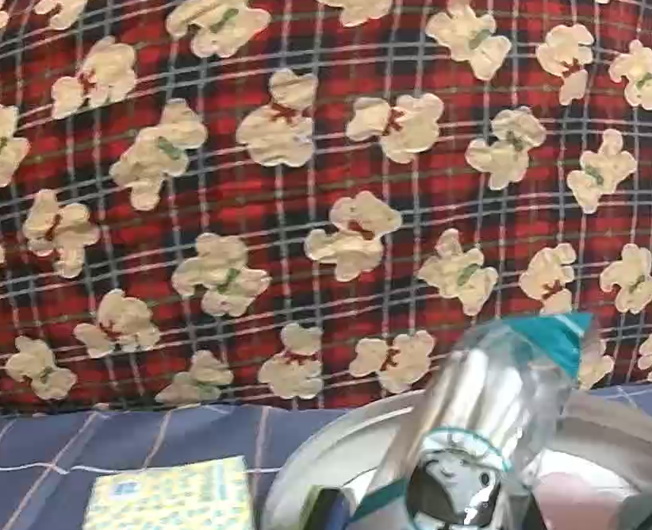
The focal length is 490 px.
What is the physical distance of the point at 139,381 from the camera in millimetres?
406

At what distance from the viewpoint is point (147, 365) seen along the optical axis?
402mm

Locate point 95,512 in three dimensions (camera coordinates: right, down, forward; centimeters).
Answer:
(-12.5, 11.5, 20.5)

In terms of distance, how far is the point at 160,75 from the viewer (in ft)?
1.123

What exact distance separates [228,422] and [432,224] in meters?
0.237

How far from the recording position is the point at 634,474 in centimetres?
26.2

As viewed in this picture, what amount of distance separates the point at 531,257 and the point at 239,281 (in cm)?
25.7

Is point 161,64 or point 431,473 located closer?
point 431,473

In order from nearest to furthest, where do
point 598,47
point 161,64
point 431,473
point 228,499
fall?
1. point 431,473
2. point 228,499
3. point 161,64
4. point 598,47

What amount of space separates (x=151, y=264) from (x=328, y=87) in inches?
7.60

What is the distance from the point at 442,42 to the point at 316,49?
0.327 feet

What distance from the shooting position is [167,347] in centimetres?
39.9

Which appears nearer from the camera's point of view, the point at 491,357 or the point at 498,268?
the point at 491,357

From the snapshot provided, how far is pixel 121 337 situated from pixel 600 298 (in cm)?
44.7

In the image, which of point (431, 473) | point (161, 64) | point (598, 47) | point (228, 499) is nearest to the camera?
point (431, 473)

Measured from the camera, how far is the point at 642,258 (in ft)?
1.351

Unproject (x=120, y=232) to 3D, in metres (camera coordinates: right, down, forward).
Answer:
(-0.167, -0.034, 0.370)

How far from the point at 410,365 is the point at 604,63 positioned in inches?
13.51

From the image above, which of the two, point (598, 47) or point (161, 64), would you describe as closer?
point (161, 64)

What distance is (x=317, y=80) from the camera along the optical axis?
1.170 feet

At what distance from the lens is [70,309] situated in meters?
0.379

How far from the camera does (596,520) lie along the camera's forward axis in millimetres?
199

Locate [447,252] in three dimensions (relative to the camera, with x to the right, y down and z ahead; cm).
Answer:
(10.3, -1.2, 40.6)
